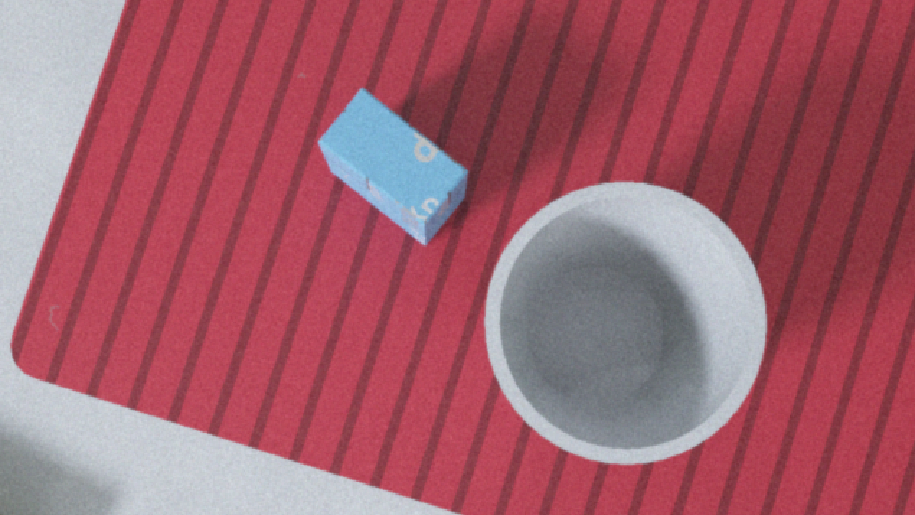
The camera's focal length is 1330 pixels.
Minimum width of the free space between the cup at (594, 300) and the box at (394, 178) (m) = 0.026 meters
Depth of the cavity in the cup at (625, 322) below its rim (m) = 0.072 meters
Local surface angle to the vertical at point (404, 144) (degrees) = 90°
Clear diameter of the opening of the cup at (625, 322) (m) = 0.073 meters
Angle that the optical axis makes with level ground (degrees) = 84°
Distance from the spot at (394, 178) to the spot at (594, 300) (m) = 0.090 meters
